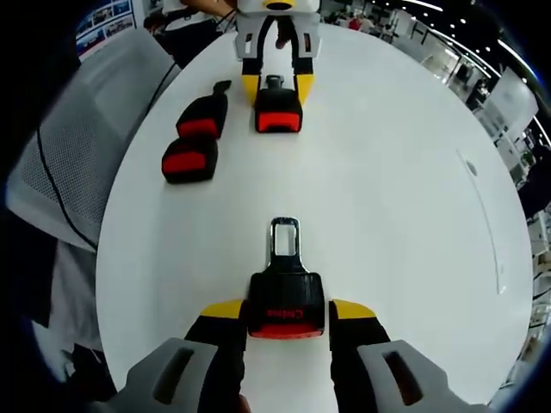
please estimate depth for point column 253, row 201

0.161 m

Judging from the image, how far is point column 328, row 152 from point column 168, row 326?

0.233 m

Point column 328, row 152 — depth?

0.187 m

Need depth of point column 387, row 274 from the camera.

0.139 m

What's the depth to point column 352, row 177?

0.176 m

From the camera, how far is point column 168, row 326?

0.113 m

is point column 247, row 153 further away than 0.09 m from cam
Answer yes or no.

yes

